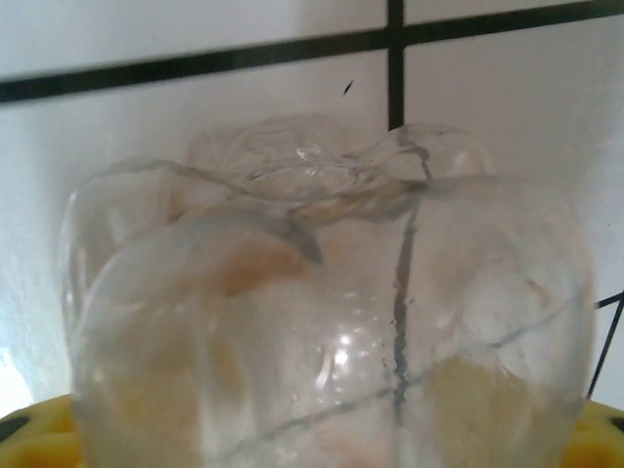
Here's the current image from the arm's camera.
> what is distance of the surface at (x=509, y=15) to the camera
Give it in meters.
That's 0.082 m.
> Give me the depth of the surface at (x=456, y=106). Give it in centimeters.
Maybe 8.7 cm.
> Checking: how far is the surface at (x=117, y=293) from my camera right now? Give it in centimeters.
Estimated at 7.9 cm.
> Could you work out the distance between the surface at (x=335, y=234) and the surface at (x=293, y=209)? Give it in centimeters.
About 1.3 cm, straight-line.
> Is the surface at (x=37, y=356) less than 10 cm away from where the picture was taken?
yes
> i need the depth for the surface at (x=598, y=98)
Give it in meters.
That's 0.101 m.
